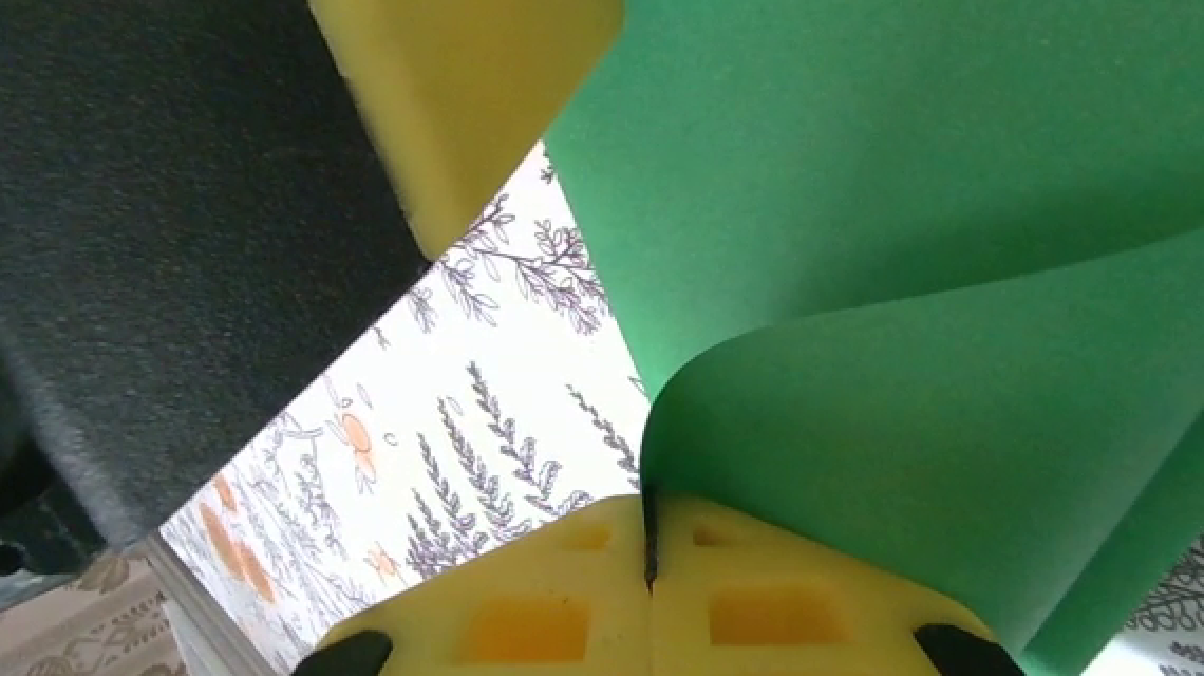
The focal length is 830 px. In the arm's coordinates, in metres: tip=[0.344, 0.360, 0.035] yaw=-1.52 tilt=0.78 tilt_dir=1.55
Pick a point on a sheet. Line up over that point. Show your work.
Sheet: pixel (930, 30)
Going straight down, the gripper lands at: (764, 444)
Error right in the picture ≈ 0.017 m
Error up in the picture ≈ 0.055 m
Picture right, in the arm's axes = (cos(yaw), sin(yaw)) = (cos(-1.52), sin(-1.52)) = (0.051, -0.999)
Picture up, in the arm's axes = (-sin(yaw), cos(yaw)) = (0.999, 0.051)
Move = error right × picture right + error up × picture up = 0.017 × (0.051, -0.999) + 0.055 × (0.999, 0.051) = (0.056, -0.014) m
New position = tip + move = (0.344, 0.360) + (0.056, -0.014) = (0.400, 0.346) m
Length of the move = √(0.056² + (-0.014)²) = 0.058 m
Lined up before moving (within 0.02 m)? 0.058 ≥ 0.02, so no
